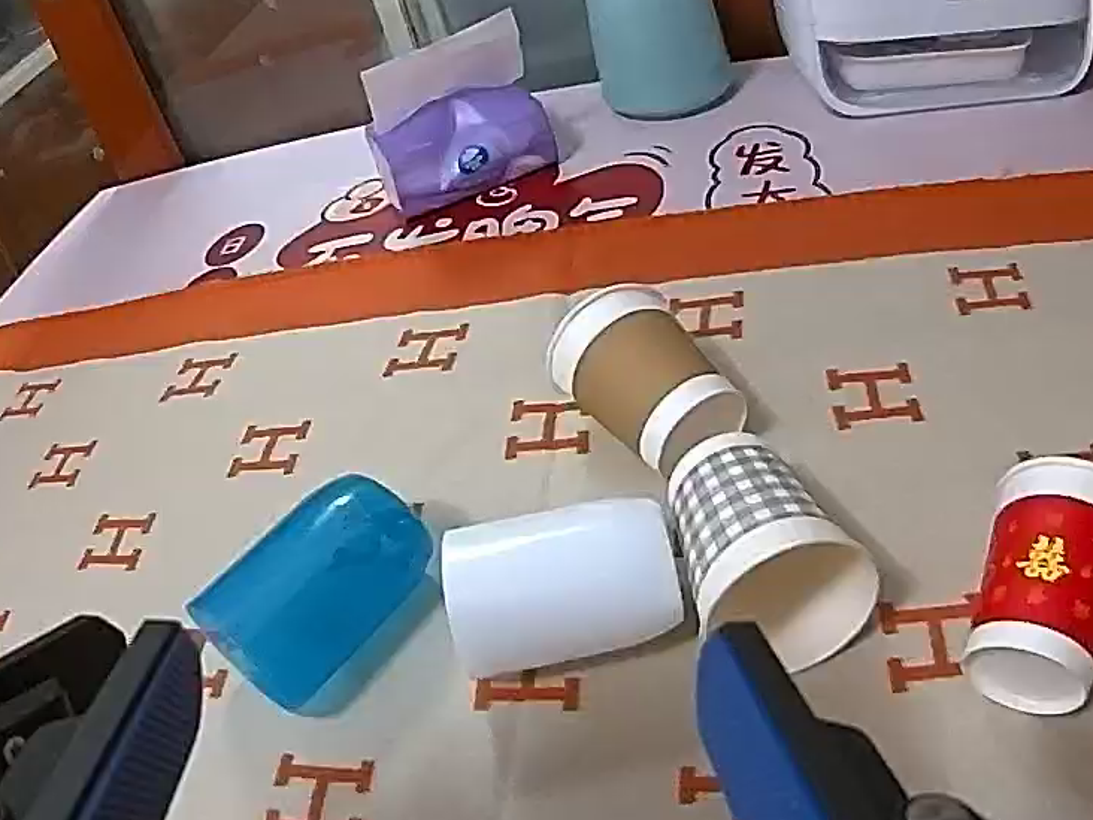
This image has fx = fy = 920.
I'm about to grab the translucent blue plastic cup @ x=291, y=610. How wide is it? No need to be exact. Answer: ~7 cm
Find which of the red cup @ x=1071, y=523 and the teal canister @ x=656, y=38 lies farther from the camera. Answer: The teal canister
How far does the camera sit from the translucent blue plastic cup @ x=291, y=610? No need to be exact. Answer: ~38 cm
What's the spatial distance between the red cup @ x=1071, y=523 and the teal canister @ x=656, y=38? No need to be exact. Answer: ~52 cm
